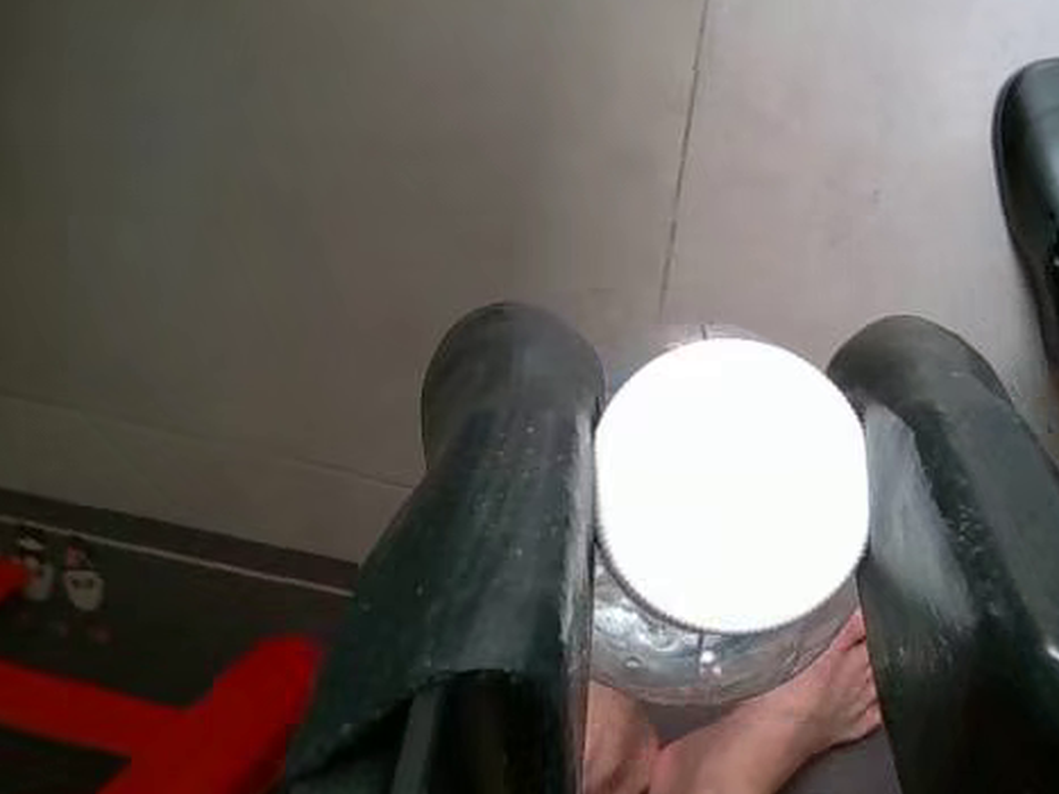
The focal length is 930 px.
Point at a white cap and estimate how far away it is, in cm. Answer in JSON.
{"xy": [731, 448], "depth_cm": 8.5}
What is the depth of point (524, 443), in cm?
7.2
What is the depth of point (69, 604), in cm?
70.3
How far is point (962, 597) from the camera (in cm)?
6.3
